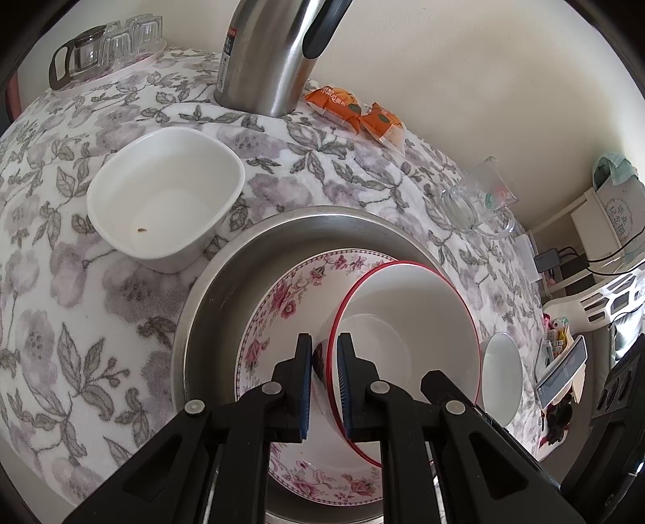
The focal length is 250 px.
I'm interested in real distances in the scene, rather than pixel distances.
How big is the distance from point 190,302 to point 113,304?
0.319 ft

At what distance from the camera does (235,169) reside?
15.6cm

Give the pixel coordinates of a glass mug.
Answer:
(479, 198)

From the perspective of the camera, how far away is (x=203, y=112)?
0.232 metres

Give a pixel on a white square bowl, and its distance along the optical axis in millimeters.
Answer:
(165,193), 187 millimeters

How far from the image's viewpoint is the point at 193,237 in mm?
127

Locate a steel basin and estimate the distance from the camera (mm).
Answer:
(226,274), 130 mm

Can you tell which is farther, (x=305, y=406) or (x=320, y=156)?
(x=320, y=156)

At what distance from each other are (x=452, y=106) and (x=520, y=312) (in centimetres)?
43.5

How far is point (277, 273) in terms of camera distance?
0.476ft

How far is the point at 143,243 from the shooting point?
0.542 ft

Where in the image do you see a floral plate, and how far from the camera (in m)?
[278,302], 0.146 m

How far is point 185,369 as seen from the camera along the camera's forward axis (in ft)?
0.334

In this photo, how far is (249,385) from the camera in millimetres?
122

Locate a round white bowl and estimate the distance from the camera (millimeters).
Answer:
(502,375), 234 millimeters

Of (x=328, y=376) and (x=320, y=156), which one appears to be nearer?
(x=328, y=376)

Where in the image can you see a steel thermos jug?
(265, 56)

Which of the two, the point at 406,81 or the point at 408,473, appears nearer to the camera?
the point at 408,473

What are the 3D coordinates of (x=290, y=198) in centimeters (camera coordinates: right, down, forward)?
(-3.1, -7.9, 23.8)

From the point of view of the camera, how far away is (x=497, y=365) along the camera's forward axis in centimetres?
23.8

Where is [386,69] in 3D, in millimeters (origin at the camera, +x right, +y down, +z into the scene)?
(125, -401, 340)

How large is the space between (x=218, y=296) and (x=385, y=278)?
9.6cm

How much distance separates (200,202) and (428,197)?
0.308 metres
